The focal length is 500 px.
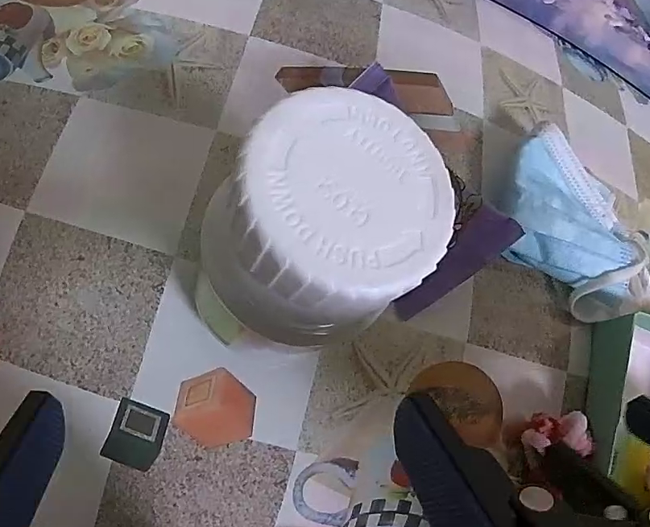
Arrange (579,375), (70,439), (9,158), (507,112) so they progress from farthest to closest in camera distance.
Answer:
(507,112)
(579,375)
(9,158)
(70,439)

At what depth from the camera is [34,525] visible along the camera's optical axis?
0.14 m

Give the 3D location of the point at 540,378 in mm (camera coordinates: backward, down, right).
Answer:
(-223, 55, 108)

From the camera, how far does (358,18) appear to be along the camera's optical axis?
0.25 metres

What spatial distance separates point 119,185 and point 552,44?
30.3cm

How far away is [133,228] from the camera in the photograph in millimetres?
186

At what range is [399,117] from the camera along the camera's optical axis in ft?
0.37

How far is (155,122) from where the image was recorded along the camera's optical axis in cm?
20.2

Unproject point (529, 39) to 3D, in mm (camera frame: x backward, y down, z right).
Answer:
(-297, -151, 148)

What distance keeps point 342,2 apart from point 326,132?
0.19 m

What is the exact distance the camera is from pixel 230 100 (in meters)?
0.22

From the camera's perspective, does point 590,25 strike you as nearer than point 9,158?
No

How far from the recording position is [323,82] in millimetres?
233

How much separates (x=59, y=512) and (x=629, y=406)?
0.793 feet

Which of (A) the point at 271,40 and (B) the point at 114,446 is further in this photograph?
(A) the point at 271,40

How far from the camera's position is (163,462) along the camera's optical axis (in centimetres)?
16.5

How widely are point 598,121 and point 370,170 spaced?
273 millimetres

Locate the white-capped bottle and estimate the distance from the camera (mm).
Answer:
[341,206], 101 mm
